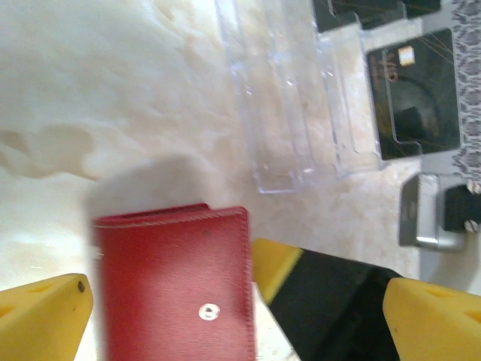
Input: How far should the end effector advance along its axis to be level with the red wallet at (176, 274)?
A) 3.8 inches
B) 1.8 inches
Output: B
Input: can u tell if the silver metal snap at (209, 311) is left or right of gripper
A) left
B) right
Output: A
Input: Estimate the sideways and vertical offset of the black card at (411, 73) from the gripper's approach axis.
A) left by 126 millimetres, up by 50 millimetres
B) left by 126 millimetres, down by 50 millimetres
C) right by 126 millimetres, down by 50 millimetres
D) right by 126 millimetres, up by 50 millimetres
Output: D
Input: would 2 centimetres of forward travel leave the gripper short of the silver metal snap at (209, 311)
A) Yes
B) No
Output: A
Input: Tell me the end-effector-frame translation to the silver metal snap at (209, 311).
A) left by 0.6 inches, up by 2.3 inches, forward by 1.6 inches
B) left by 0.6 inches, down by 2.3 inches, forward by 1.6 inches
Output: B
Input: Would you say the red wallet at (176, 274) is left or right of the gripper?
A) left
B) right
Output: A
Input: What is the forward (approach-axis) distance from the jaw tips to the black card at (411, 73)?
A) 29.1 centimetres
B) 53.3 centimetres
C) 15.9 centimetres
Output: C
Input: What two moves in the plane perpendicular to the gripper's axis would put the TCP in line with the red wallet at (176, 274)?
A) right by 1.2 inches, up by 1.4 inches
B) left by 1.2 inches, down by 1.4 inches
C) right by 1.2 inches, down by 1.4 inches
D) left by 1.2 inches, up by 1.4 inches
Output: B
